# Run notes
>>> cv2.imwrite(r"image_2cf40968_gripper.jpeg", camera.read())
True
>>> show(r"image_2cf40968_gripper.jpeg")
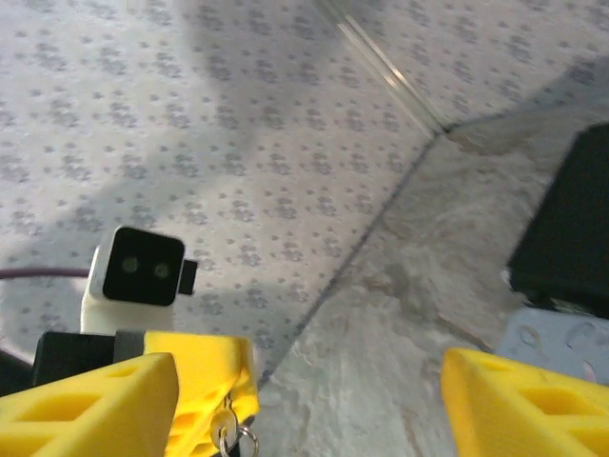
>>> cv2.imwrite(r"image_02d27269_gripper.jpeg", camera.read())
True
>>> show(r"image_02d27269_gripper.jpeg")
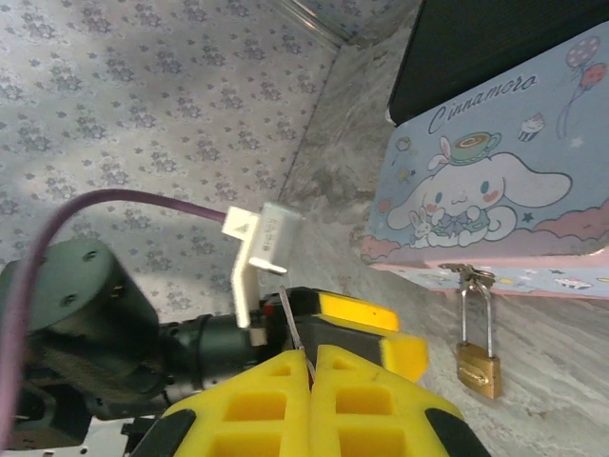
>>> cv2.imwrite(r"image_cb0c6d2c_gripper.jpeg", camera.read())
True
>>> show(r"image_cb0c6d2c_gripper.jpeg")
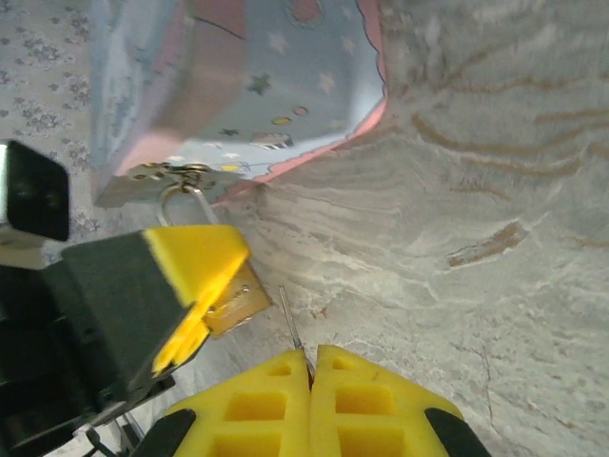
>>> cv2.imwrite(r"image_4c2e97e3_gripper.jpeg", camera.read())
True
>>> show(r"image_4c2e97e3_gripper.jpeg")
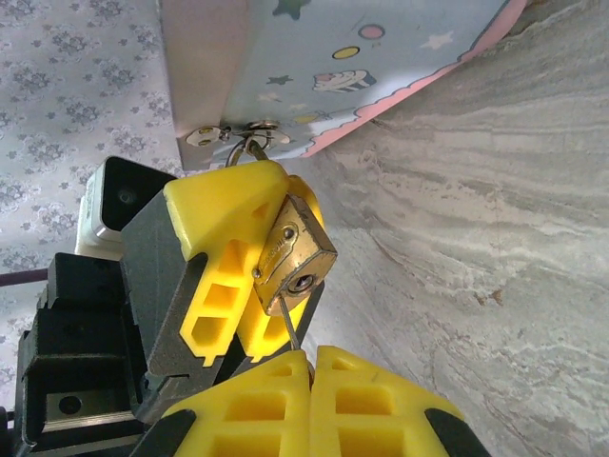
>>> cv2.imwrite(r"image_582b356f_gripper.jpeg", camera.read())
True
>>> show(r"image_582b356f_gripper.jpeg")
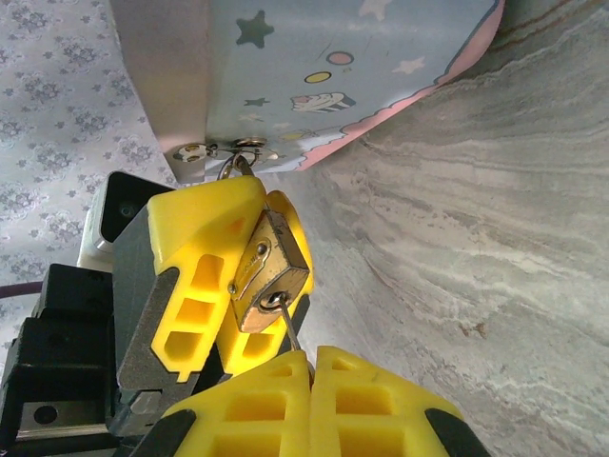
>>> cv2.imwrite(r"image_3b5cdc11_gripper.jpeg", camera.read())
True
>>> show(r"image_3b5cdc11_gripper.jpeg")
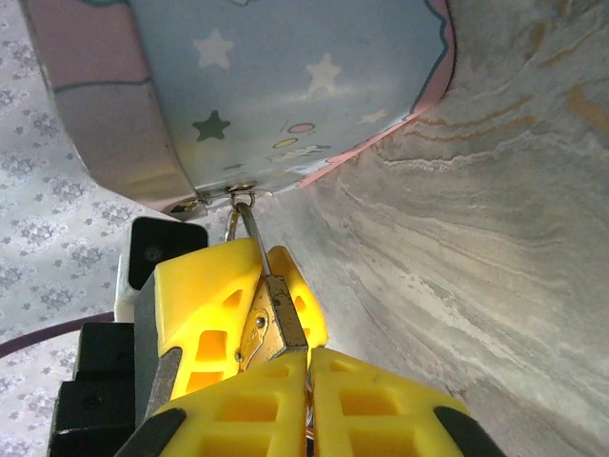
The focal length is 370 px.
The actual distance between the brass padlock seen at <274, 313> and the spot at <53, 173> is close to 689 millimeters.
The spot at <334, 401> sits 66 millimeters from the camera.
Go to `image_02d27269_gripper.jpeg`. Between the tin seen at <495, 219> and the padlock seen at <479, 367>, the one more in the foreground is the tin.
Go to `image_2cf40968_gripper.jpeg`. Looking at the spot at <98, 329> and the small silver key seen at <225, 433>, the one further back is the spot at <98, 329>.
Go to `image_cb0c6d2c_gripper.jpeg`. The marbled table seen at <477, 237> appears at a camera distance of 107 millimeters.
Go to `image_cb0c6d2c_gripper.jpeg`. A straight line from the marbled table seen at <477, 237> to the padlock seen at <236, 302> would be 99 millimeters long.
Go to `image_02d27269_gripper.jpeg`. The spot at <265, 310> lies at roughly 222 millimeters from the camera.
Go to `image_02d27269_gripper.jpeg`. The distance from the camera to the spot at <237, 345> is 212 millimeters.
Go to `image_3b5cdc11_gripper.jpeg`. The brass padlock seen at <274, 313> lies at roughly 104 millimeters from the camera.
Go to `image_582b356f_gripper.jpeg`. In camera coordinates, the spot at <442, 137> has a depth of 110 millimeters.
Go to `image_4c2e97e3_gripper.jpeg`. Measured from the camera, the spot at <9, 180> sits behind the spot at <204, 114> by 481 millimeters.
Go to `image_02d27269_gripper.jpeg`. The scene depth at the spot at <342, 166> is 566 millimeters.
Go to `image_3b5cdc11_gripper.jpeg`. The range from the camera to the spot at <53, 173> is 633 millimeters.
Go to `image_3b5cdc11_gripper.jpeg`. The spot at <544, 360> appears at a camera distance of 74 millimeters.
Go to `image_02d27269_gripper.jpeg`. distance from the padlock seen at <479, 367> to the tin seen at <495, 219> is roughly 99 millimeters
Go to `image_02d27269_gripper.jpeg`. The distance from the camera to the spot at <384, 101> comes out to 531 millimeters.
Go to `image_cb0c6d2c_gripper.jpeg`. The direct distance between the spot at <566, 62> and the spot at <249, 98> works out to 83 millimeters.
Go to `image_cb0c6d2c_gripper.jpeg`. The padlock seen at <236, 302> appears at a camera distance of 159 millimeters.
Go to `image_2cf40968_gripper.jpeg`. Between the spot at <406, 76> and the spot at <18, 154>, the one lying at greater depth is the spot at <406, 76>.
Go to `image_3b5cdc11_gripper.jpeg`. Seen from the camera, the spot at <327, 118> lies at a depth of 80 millimeters.
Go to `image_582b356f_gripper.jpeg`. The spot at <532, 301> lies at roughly 88 millimeters from the camera.
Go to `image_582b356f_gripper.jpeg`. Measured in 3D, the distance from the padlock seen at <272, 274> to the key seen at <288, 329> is 19 millimeters.
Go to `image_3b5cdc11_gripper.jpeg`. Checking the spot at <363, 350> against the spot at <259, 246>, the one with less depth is the spot at <259, 246>.
